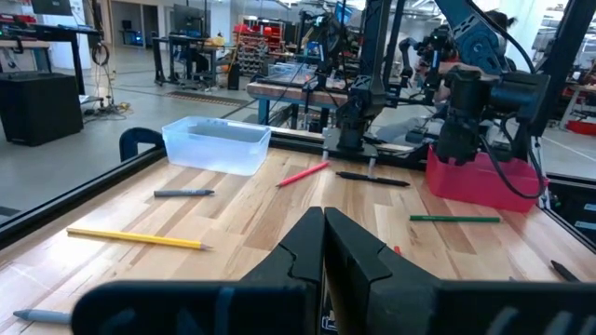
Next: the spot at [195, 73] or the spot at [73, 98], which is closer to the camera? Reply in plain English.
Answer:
Of the spot at [73, 98] and the spot at [195, 73], the one nearer the lens is the spot at [73, 98].
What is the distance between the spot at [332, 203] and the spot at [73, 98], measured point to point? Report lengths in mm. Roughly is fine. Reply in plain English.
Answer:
As the crow flies, the spot at [332, 203] to the spot at [73, 98] is 3553 millimeters.
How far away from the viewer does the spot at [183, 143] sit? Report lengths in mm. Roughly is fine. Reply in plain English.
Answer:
The camera depth at the spot at [183, 143] is 555 millimeters.
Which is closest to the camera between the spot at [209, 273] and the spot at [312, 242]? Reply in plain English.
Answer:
For the spot at [209, 273] versus the spot at [312, 242], closer to the camera is the spot at [312, 242].
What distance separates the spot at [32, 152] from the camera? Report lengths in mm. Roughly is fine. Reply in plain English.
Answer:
The spot at [32, 152] lies at roughly 2549 millimeters from the camera.
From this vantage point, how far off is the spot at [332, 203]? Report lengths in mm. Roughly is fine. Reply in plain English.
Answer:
By my estimate, the spot at [332, 203] is 502 millimeters from the camera.
